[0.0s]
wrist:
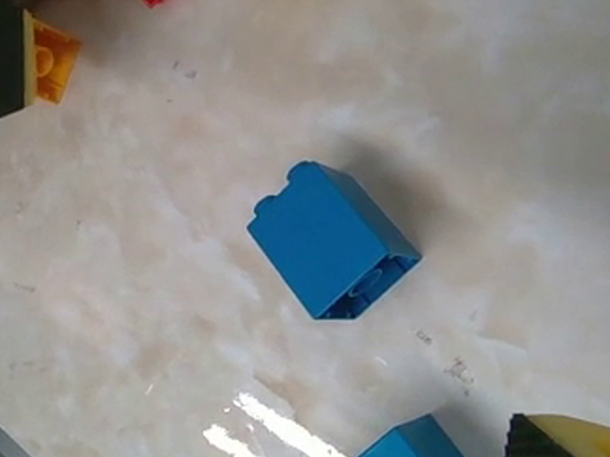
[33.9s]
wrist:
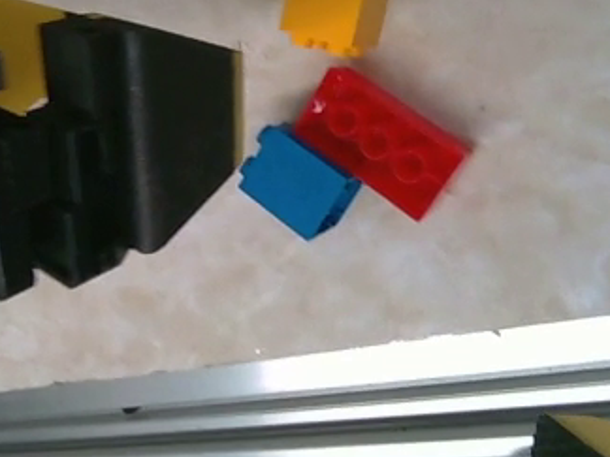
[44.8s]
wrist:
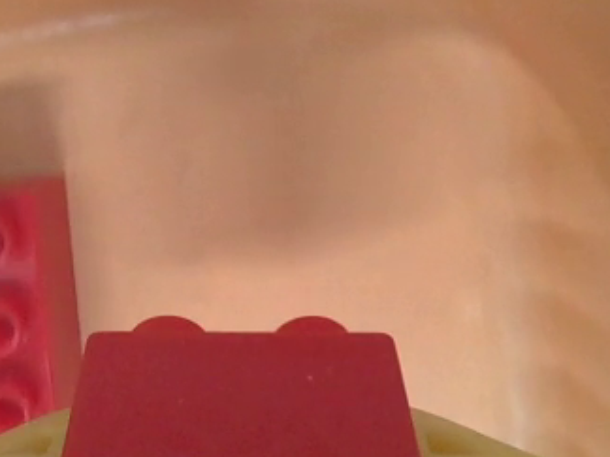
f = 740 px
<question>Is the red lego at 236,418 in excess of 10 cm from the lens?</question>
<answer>no</answer>
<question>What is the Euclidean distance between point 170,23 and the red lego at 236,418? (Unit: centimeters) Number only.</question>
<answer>9</answer>
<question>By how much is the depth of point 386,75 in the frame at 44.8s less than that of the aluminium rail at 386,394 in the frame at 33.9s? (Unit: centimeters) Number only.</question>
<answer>20</answer>
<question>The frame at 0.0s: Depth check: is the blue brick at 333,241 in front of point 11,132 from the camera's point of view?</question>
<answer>yes</answer>
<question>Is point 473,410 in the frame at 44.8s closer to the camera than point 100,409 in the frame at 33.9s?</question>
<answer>yes</answer>
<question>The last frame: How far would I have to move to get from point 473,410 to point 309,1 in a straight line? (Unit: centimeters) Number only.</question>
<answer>9</answer>
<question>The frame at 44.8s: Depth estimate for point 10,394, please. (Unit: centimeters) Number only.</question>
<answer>13</answer>
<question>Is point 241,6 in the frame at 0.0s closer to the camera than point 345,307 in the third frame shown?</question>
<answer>no</answer>
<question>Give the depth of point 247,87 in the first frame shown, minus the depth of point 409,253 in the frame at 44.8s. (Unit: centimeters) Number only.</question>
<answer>13</answer>
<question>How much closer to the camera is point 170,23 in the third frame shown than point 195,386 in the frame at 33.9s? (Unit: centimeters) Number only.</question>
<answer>24</answer>
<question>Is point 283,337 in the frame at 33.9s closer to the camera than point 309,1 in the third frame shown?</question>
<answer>no</answer>
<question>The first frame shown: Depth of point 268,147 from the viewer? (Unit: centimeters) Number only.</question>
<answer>28</answer>
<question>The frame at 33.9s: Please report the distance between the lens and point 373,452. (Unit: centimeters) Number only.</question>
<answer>35</answer>
